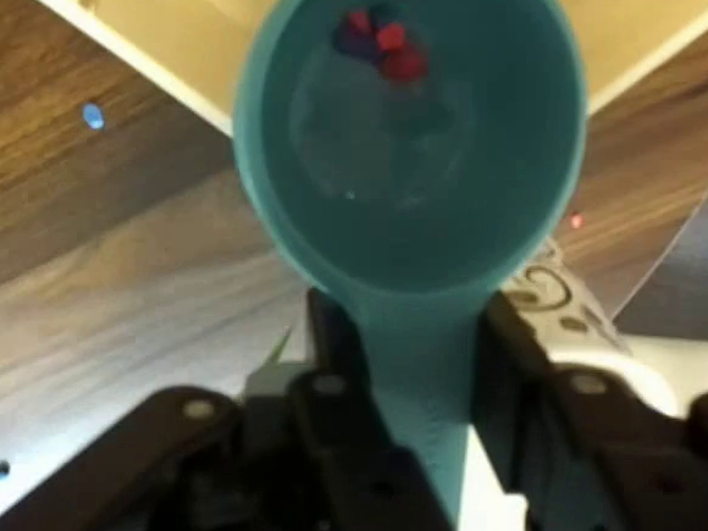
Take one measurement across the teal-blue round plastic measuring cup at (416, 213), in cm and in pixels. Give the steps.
Real span ≈ 5.3 cm
Opposite edges: (235, 151), (532, 254)
Span in pixels = √((532 − 235)² + (254 − 151)²) = 314 px
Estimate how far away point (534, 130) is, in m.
0.154
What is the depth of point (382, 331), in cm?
15.1
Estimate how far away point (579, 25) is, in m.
0.244
